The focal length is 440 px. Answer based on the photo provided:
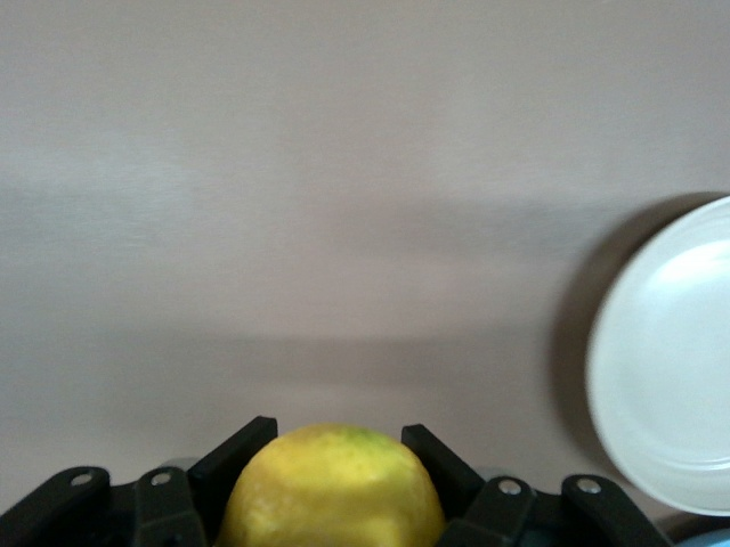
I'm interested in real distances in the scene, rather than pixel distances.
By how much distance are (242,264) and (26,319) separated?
0.125 metres

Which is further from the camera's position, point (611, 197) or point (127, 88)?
point (611, 197)

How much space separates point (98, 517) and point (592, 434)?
0.280 m

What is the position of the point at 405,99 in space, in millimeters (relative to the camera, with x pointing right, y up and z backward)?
(20, 99, -244)

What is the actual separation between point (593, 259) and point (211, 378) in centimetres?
23.9

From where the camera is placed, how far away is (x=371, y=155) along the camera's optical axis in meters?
0.247

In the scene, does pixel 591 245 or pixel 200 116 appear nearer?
pixel 200 116

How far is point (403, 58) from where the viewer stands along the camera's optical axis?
24.1cm

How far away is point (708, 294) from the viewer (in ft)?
0.862

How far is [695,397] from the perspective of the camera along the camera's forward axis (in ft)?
0.887

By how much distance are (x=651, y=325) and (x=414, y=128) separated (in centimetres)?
18.3

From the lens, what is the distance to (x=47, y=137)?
23.4 centimetres

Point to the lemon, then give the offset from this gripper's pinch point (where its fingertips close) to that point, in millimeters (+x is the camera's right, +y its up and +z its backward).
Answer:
(331,490), offset (2, 12, 61)

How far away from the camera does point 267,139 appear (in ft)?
0.795

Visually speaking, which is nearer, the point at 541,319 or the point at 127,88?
the point at 127,88

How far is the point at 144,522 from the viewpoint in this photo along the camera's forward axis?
0.089 meters

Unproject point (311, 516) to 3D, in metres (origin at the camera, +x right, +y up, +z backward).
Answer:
(-0.013, -0.054, -0.099)

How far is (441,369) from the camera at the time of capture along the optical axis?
0.269 m
